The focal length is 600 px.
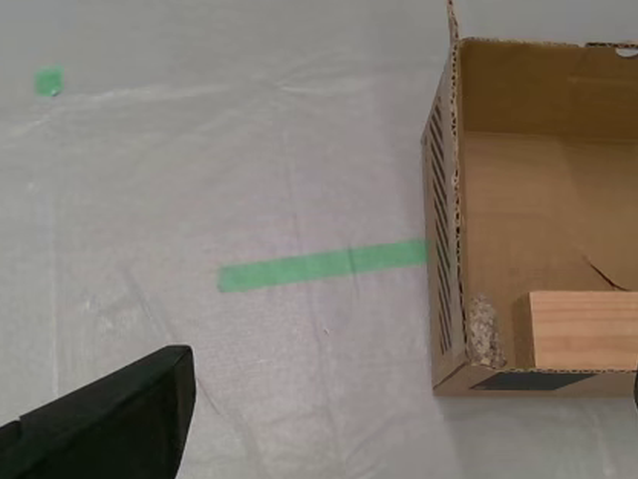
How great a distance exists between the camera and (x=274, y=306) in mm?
394

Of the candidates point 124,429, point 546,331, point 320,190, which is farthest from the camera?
point 320,190

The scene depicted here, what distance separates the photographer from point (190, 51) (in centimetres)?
47.4

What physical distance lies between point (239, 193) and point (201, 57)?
12.1 centimetres

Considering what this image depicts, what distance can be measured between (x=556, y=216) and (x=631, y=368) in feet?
0.40

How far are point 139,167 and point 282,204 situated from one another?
10.4cm

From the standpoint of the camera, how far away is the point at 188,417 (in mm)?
106

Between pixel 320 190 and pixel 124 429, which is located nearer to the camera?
pixel 124 429

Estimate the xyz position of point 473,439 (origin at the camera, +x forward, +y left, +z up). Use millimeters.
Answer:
(360, -96, -124)

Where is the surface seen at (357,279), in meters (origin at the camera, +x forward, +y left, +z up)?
(0.402, -0.026, -0.027)

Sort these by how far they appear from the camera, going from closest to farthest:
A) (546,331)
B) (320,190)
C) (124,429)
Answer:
(124,429) < (546,331) < (320,190)

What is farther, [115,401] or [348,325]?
[348,325]

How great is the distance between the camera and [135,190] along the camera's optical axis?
427 millimetres

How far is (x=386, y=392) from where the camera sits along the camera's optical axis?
1.221 ft

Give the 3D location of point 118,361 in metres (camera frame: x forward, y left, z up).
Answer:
(0.380, 0.125, -0.077)

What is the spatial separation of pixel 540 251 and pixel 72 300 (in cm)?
31.3

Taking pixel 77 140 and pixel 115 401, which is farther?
pixel 77 140

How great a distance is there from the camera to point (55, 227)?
1.367 feet

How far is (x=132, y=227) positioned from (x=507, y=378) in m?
0.26

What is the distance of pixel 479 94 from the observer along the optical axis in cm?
39.8

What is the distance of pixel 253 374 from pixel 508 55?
251 millimetres

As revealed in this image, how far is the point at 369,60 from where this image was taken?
47.1 cm

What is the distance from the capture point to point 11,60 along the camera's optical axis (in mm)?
471
